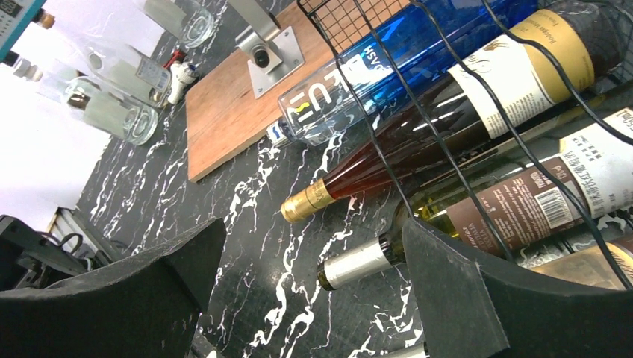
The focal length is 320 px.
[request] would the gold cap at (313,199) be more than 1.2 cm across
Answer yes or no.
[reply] yes
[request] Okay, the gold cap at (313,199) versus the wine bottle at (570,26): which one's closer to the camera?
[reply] the wine bottle
